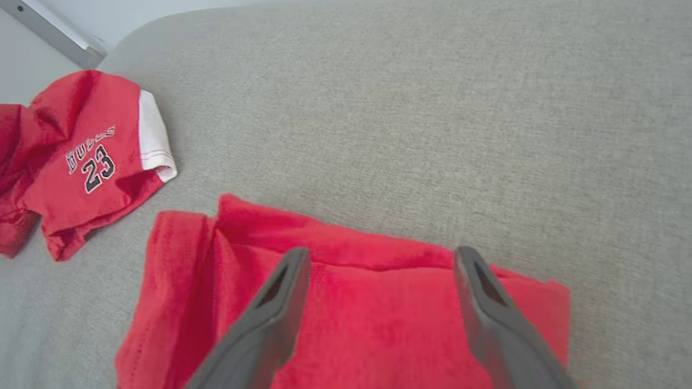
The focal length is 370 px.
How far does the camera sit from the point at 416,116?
0.230m

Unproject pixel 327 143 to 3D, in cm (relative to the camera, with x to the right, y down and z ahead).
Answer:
(-1.2, -3.4, 25.0)

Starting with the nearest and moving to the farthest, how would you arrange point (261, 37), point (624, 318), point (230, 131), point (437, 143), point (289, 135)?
point (624, 318), point (437, 143), point (289, 135), point (230, 131), point (261, 37)

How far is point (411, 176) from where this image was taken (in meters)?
0.209

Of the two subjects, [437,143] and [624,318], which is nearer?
[624,318]

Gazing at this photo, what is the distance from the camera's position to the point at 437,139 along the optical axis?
0.706ft

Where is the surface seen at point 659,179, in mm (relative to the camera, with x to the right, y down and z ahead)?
(148, -8, 154)

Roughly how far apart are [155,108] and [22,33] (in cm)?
75.6

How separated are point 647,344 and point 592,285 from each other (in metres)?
0.030

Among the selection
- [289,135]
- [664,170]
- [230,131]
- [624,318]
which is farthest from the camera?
[230,131]

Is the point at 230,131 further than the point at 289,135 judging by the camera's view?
Yes

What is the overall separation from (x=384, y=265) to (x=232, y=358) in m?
0.117

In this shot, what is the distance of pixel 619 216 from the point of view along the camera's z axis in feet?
0.501

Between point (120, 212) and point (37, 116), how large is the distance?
18.7 centimetres

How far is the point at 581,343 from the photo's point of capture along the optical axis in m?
0.134

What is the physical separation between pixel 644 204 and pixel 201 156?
291 millimetres

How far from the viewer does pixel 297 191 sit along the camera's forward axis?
0.780ft

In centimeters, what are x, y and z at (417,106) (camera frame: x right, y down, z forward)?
(4.6, -5.7, 23.5)

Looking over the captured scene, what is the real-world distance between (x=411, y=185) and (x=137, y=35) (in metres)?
0.530

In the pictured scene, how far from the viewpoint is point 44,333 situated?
12.25 inches

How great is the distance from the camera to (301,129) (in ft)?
0.872

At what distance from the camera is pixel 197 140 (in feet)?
1.029
